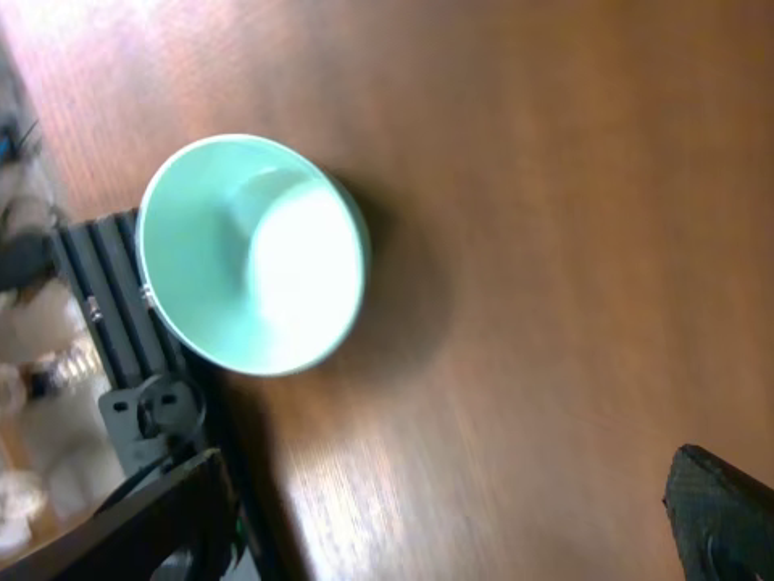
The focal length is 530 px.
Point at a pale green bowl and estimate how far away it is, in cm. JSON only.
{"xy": [252, 236], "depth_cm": 30.6}
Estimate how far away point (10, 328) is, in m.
0.939
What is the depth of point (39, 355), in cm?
94.3
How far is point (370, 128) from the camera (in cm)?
28.0
